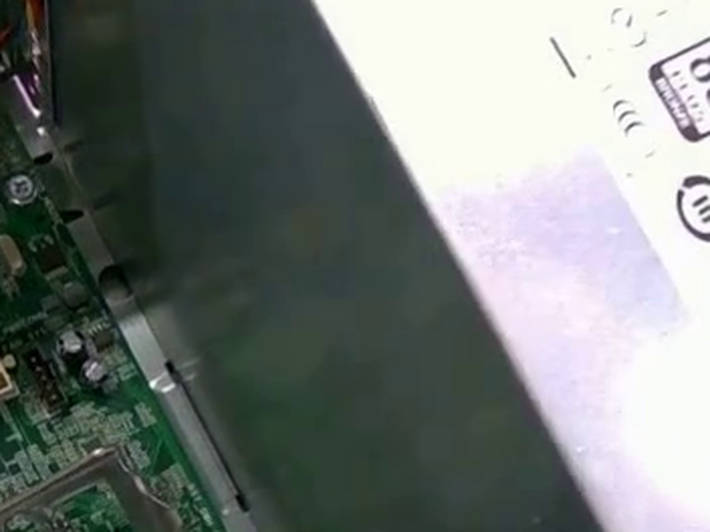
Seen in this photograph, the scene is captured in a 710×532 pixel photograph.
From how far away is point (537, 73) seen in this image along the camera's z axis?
0.079 metres

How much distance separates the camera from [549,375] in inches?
2.82

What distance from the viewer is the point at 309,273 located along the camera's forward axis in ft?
0.332

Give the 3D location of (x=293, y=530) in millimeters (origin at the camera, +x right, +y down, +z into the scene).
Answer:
(-13, 58, 171)

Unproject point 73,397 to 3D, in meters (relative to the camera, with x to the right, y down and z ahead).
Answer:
(-0.070, 0.033, 0.189)

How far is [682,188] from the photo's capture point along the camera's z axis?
81 millimetres

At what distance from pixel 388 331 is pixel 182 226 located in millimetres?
64

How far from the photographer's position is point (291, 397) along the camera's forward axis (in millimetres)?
130

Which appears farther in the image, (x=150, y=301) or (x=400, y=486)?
(x=150, y=301)

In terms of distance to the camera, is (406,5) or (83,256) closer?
(406,5)

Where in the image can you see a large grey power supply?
(581, 250)

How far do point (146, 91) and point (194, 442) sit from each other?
105 mm

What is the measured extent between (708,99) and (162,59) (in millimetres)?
70

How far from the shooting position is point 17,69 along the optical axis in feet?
0.655

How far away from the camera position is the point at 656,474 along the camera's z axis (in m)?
0.072

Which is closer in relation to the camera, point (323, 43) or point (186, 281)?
point (323, 43)

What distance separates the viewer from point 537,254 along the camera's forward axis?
0.244 ft

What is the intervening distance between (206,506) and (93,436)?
0.033 m
